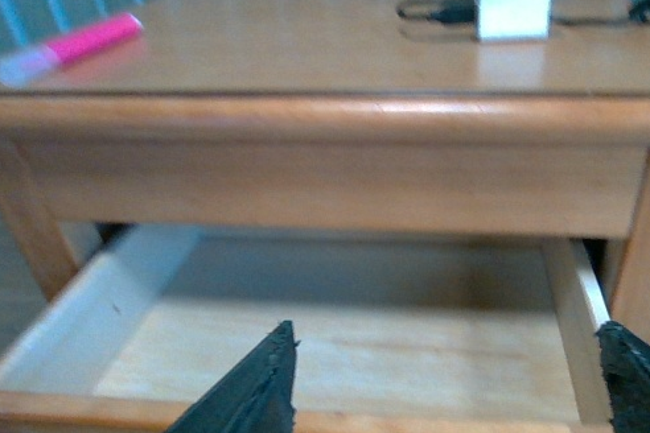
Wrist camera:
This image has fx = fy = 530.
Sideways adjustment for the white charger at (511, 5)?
2.7 inches right.
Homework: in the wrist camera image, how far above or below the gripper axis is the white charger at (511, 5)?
0.7 inches up.
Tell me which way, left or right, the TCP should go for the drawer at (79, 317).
Left.
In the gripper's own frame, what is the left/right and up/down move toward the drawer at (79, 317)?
8.8 inches left, then 6.6 inches down.
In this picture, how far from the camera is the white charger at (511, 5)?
~13.8 inches.
